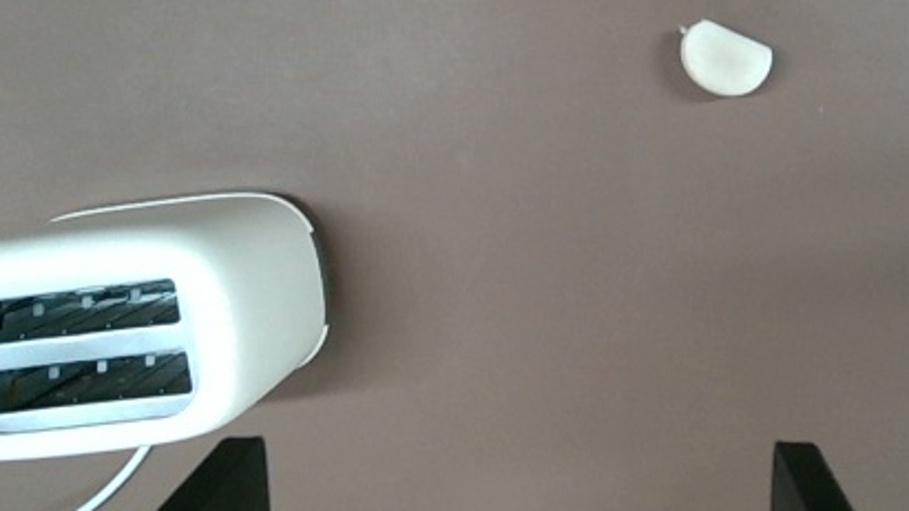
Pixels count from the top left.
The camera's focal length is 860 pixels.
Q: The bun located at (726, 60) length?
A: roughly 6.5 cm
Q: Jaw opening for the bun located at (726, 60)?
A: roughly 4.6 cm
